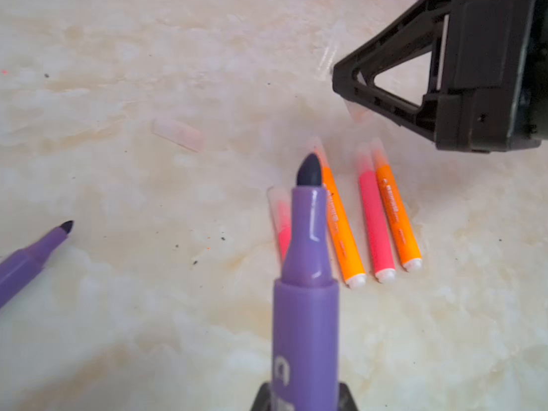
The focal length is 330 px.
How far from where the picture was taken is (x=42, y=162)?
0.224m

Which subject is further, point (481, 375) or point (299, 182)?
point (481, 375)

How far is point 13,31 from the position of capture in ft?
0.917

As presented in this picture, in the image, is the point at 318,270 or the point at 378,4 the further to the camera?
the point at 378,4

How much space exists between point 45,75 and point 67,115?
42 mm

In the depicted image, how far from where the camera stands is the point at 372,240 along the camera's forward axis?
0.262 m

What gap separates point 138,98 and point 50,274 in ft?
0.482

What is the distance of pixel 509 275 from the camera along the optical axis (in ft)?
0.974

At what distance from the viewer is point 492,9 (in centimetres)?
10.8

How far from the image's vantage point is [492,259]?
302 millimetres

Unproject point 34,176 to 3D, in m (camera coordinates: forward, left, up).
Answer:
(0.218, 0.146, 0.017)

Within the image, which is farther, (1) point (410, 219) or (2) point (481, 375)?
(1) point (410, 219)

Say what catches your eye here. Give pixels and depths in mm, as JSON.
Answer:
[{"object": "held purple pen", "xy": [304, 316], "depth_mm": 65}]

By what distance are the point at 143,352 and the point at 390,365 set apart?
15.2cm

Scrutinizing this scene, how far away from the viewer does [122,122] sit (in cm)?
26.1

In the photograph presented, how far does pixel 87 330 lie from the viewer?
0.588 ft

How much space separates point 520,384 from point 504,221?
16.7 cm

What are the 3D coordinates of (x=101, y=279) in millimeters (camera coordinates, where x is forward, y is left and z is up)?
(195, 95, -39)
